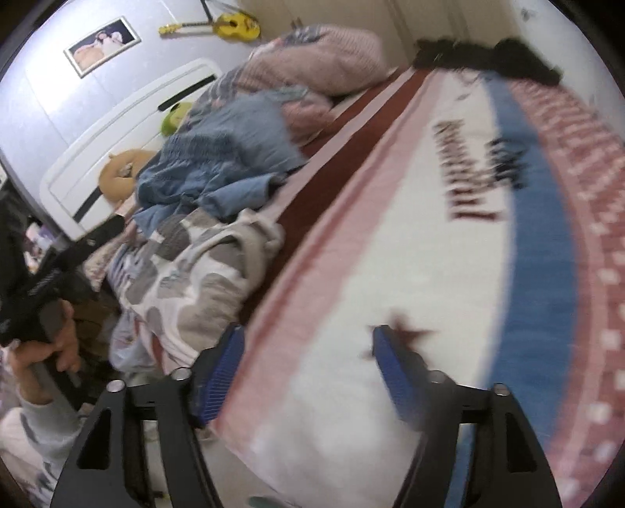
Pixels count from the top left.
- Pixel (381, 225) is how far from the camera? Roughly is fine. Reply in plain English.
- Pixel (381, 225) has a depth from the camera of 25 cm.
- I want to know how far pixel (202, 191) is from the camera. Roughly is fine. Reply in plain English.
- From the viewpoint of this photo, pixel (202, 191) is 38 cm away.
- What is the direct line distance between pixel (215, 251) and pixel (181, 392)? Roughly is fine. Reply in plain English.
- As the crow flies, pixel (215, 251) to pixel (181, 392) is 19 cm.
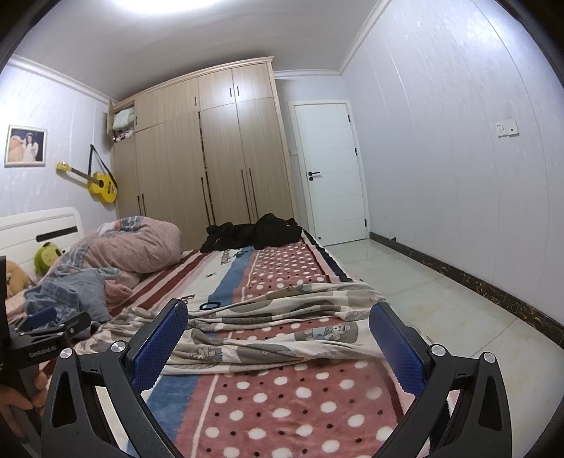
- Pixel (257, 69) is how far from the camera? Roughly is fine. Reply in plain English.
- Pixel (257, 69) has a depth from the camera of 189 cm.
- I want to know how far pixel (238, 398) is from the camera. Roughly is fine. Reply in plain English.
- From the viewpoint of this photo, pixel (238, 398) is 24 cm away.
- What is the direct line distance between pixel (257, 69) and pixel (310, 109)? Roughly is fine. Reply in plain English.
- As the crow flies, pixel (257, 69) to pixel (310, 109) is 95 cm.
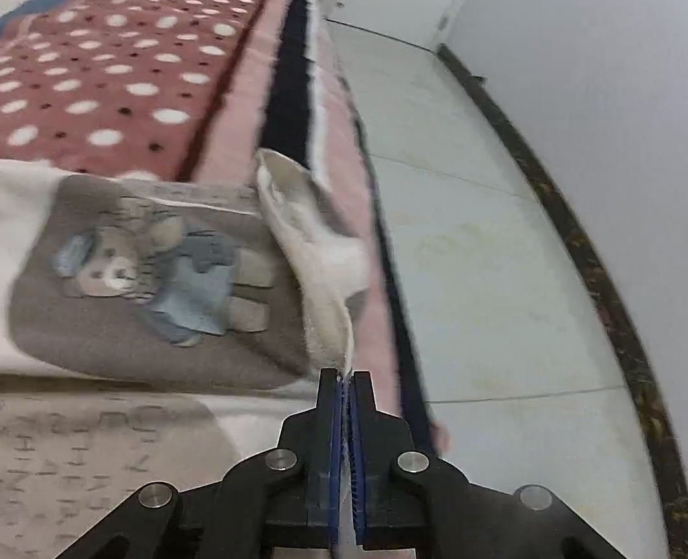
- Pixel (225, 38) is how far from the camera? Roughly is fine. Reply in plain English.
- Pixel (225, 38) has a depth from the camera of 30 cm.
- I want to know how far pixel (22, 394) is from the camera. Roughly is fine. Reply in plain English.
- From the viewpoint of this photo, pixel (22, 394) is 9 cm away.
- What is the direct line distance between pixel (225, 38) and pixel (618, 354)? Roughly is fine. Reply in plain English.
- As the crow flies, pixel (225, 38) to pixel (618, 354) is 130 cm.
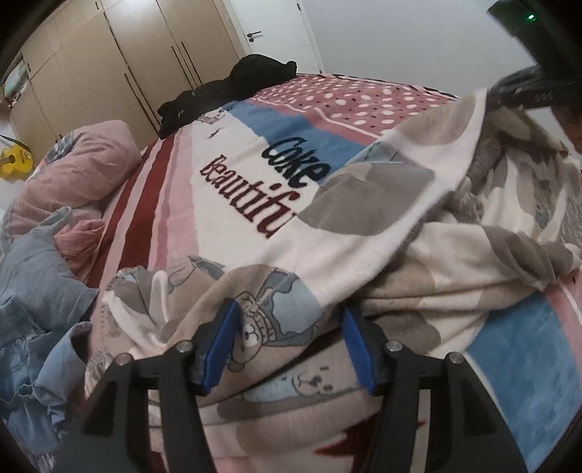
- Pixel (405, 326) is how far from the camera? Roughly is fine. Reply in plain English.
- Pixel (405, 326) has a depth from the camera of 10 cm.
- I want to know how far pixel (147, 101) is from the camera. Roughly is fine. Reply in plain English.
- From the viewpoint of this photo, pixel (147, 101) is 122 cm away.
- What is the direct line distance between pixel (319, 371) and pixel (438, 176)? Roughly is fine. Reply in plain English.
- As the crow flies, pixel (319, 371) to pixel (438, 176) is 14 cm.
